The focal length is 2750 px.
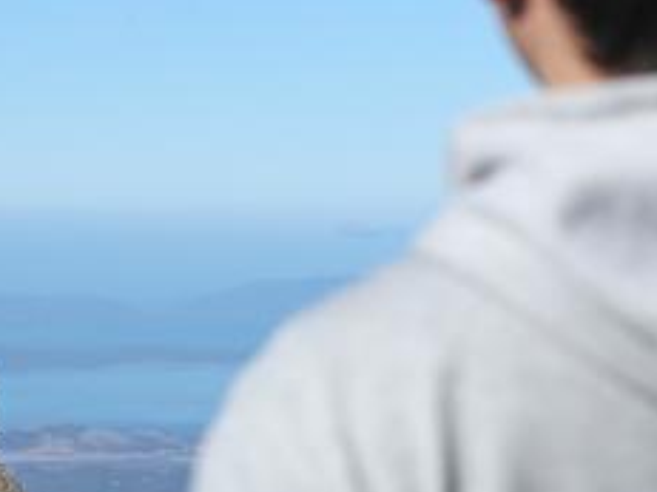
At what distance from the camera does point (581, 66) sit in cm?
220

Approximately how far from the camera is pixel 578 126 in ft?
6.79

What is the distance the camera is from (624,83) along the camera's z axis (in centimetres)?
209

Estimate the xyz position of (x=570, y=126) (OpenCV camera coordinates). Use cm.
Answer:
(18, -9, 207)

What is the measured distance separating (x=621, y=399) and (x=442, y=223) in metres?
0.19

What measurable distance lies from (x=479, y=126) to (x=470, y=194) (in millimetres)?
53

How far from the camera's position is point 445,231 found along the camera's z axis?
82.1 inches

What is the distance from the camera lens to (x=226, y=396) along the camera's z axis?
2.02 meters

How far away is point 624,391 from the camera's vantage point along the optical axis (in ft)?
6.70

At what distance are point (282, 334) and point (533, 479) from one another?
210 millimetres

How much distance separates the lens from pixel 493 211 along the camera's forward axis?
2071mm

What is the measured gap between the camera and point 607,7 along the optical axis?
2168 millimetres

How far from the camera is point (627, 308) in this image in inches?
79.6

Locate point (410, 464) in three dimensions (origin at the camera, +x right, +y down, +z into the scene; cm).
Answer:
(6, 16, 197)

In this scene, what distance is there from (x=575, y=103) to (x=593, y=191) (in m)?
0.07

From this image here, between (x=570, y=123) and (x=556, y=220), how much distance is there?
82 mm

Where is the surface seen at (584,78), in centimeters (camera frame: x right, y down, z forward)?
(20, -13, 220)
